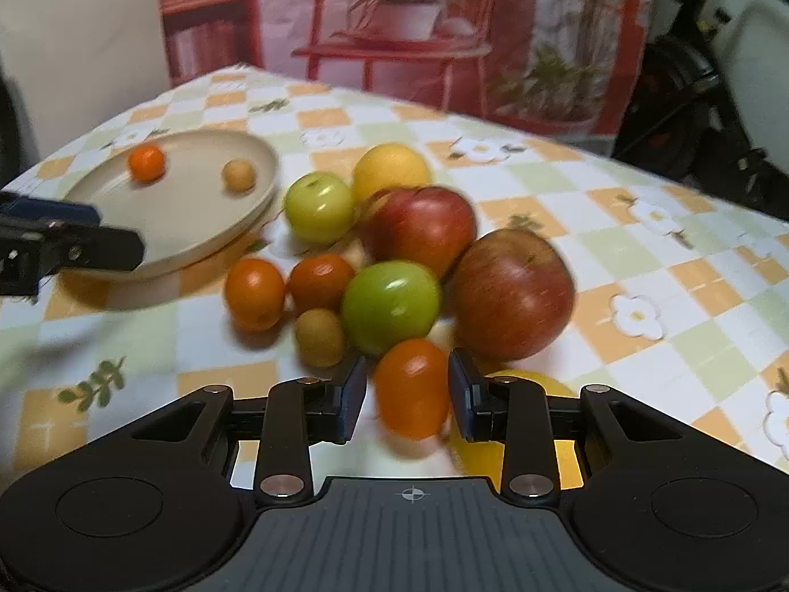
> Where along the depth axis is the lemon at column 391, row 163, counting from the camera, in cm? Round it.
26 centimetres.
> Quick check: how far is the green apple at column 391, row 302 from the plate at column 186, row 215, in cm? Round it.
19 centimetres.
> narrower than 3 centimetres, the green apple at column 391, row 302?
No.
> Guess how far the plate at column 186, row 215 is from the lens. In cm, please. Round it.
29 centimetres.
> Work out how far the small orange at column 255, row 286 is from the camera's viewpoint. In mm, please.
204 millimetres.
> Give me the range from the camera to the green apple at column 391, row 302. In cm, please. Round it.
19 centimetres.
